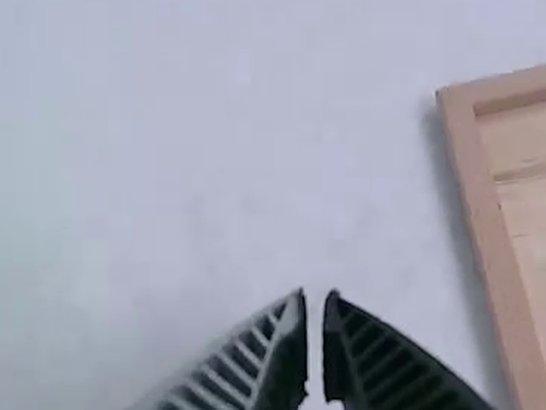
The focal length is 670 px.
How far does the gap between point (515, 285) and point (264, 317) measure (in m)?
0.09

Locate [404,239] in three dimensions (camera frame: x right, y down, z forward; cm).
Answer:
(3.9, 1.0, 19.7)

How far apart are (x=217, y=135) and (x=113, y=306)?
0.06 meters

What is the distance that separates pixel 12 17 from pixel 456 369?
0.20 meters

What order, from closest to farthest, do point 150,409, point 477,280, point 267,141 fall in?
1. point 150,409
2. point 477,280
3. point 267,141

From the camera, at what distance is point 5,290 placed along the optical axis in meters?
0.22

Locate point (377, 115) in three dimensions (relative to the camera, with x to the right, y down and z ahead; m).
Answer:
(0.033, -0.029, 0.214)

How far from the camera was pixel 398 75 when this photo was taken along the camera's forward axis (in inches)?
8.56

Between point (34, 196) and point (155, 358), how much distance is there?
0.07 metres

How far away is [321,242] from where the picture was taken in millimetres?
202

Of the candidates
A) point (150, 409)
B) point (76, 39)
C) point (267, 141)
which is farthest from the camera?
point (76, 39)

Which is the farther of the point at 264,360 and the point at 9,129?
the point at 9,129

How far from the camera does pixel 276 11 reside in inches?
9.34

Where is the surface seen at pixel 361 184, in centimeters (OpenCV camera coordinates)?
(2.7, -0.6, 20.6)

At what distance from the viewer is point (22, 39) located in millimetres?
256

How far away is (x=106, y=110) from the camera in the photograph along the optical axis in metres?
0.24

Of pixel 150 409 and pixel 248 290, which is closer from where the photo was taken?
pixel 150 409

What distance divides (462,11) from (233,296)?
12.0 centimetres

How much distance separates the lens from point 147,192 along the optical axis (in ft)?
0.73

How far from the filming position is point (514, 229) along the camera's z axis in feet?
0.61

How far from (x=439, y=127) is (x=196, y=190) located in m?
0.08

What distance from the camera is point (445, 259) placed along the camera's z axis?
19.2 cm

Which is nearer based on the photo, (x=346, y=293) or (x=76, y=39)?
(x=346, y=293)
